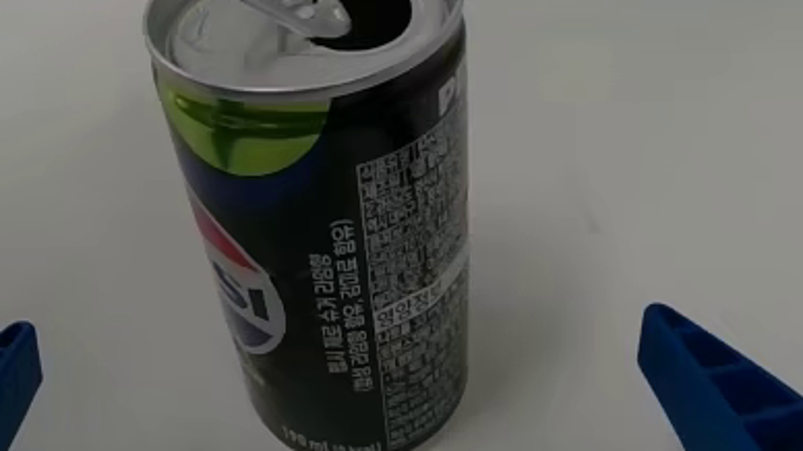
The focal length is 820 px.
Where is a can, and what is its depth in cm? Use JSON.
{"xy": [311, 187], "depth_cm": 12.4}
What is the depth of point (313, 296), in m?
0.140
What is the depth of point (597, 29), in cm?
29.9
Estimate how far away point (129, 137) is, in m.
0.277
